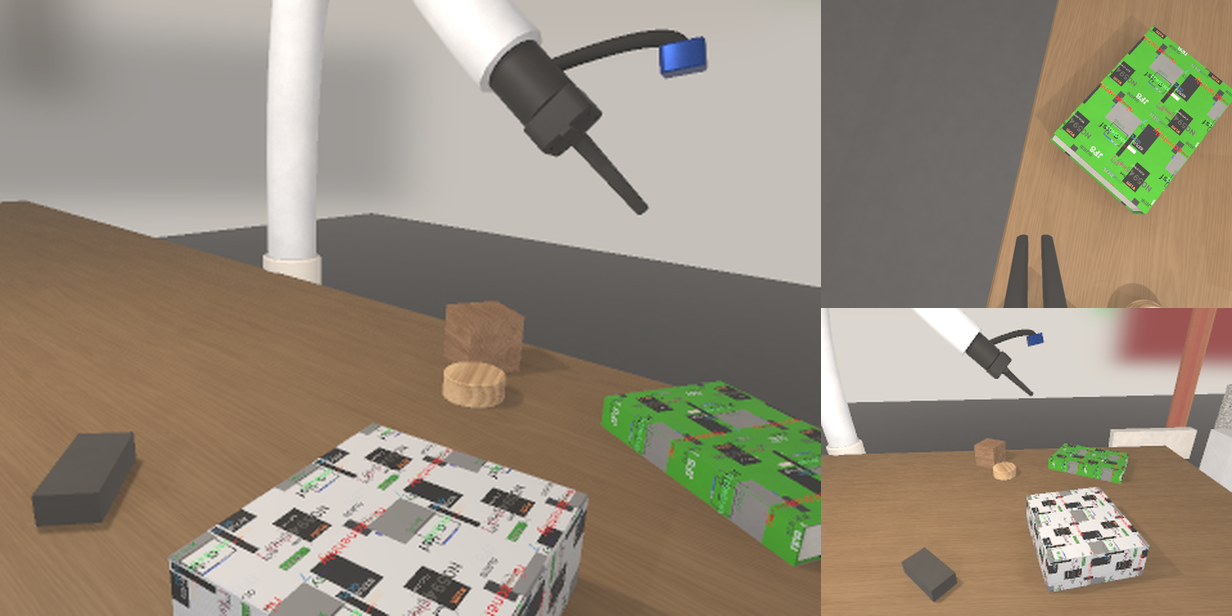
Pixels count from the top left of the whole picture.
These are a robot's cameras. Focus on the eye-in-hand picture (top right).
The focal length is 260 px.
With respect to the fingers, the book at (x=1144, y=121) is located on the right.
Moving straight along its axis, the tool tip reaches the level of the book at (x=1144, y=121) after 0.171 meters.
